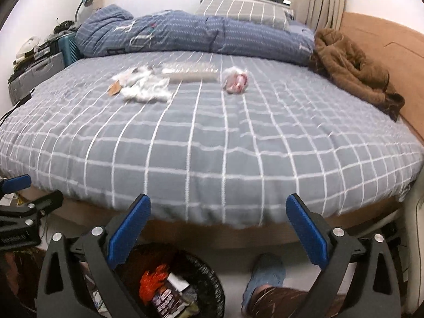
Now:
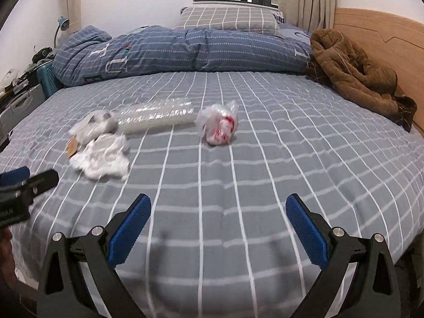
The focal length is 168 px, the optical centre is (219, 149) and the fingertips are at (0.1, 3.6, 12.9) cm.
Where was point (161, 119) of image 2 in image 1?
[195, 73]
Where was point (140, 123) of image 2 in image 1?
[179, 74]
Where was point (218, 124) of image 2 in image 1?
[235, 79]
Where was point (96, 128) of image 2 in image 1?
[141, 75]
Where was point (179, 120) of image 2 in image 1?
[206, 76]
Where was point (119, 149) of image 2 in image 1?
[164, 86]
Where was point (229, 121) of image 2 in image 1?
[243, 77]
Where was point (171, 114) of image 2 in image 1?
[202, 70]
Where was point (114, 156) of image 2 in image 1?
[160, 90]
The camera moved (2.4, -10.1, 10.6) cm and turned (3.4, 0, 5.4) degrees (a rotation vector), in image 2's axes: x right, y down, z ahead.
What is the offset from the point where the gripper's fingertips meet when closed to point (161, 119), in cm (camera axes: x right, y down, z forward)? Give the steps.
In image 1: (195, 73)
Lens distortion: too large to triangulate
Estimated depth ≈ 27.1 cm
Right of the camera ≈ -9.9 cm
Down from the camera ≈ -5.1 cm
From the fingertips = (right, down, depth) - fingertips = (-9.9, -5.1, 27.1) - (0.1, 3.6, 12.9) = (-10.0, -8.7, 14.2) cm
Between the fingers? no
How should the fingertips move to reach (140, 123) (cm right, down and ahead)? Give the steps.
In image 1: (179, 74)
Lens distortion: small
With the camera's turn undone = (179, 74) rotated by (-3.4, 0, -5.4) degrees = (174, 90)
Parallax in x = 174 - 140 = 34 px
Pixels from centre = 174 - 219 = -45 px
Depth = (focal length × move right - pixels from centre × move ahead) / parallax = (168 × 2.4 - (-45) × 10.6) / 34 = (403.2 - (-477)) / 34 = 880.2 / 34 = 25.9 cm
Right of the camera ≈ -13.4 cm
Down from the camera ≈ -4.5 cm
From the fingertips = (right, down, depth) - fingertips = (-13.4, -4.5, 25.9) - (0.1, 3.6, 12.9) = (-13.5, -8.1, 13.0) cm
Between the fingers? no
